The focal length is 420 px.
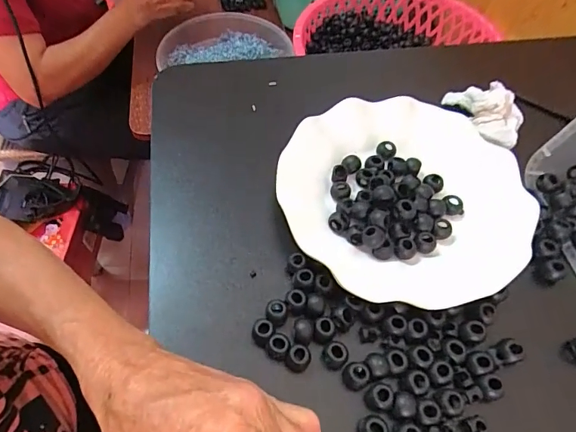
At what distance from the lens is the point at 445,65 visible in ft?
1.536

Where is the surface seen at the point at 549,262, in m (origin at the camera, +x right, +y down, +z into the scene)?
(0.179, 0.032, 0.325)

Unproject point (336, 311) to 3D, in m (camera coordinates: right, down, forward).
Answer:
(0.029, 0.062, 0.285)

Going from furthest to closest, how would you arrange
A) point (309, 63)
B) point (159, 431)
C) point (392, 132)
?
point (309, 63)
point (392, 132)
point (159, 431)

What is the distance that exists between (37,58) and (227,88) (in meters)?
0.399

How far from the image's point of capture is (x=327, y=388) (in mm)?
284

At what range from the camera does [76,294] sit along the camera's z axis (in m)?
0.269

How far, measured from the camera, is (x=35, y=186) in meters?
0.732

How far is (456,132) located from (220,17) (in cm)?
51.9

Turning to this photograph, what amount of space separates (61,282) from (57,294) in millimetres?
12

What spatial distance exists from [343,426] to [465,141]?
239mm

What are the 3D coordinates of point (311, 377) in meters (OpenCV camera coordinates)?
(0.013, 0.107, 0.288)

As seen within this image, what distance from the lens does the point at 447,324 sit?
297mm

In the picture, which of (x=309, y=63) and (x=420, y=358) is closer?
(x=420, y=358)

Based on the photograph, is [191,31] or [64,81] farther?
[191,31]

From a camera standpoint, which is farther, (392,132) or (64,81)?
(64,81)

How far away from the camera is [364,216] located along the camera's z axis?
1.053 ft

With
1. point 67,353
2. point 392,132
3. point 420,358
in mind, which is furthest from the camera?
point 392,132

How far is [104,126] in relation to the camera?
2.962ft

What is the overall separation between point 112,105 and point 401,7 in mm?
579

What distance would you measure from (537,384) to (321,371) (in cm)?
13.5

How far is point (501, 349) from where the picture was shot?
0.291 metres

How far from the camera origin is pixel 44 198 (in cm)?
73.2
